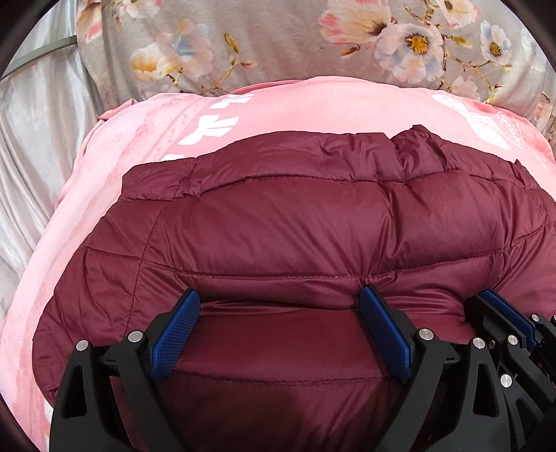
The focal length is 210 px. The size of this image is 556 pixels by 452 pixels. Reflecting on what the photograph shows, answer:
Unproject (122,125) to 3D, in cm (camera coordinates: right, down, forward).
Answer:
(-37.1, -25.8, 36.1)

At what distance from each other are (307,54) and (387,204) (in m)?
0.501

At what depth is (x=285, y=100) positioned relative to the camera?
38.3 cm

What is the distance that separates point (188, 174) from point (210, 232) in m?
0.079

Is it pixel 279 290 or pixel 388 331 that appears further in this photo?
pixel 279 290

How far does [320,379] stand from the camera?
0.071 m

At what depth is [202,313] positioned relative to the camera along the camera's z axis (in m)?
0.111

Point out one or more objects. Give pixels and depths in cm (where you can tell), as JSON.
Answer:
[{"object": "grey floral bedcover", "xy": [285, 41]}, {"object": "pink blanket", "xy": [87, 216]}, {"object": "quilted maroon puffer jacket", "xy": [312, 222], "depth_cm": 11.4}]

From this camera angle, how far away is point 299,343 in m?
0.087

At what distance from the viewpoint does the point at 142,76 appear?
411 millimetres

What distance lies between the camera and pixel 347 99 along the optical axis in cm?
34.2

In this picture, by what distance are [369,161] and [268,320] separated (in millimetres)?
122

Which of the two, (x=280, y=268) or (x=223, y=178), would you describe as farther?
(x=223, y=178)

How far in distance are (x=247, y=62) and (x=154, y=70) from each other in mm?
277

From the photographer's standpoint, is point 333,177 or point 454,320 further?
point 333,177

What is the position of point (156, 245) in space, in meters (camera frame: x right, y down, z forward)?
(-0.078, 0.007, 0.122)

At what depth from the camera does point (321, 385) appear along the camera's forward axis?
69 millimetres

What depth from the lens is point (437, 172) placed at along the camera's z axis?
119 millimetres
